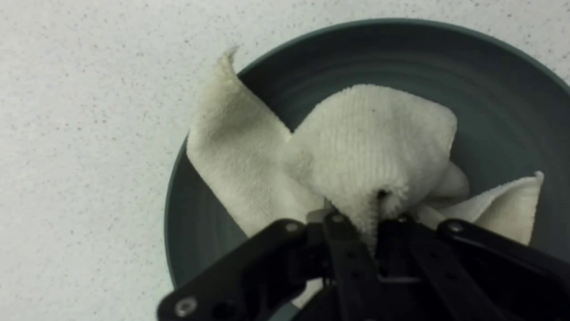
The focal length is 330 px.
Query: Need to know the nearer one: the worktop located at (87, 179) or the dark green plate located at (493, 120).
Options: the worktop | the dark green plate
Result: the dark green plate
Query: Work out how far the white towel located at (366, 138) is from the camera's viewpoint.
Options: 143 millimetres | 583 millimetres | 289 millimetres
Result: 143 millimetres
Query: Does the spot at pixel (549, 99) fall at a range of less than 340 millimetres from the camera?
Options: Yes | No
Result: Yes
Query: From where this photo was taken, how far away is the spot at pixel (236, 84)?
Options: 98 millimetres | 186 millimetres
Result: 186 millimetres
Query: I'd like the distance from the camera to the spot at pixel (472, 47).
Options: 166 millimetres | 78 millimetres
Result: 166 millimetres
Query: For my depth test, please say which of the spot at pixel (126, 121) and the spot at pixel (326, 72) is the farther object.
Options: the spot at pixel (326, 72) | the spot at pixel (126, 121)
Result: the spot at pixel (126, 121)
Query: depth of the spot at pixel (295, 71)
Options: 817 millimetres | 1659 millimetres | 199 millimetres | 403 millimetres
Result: 199 millimetres
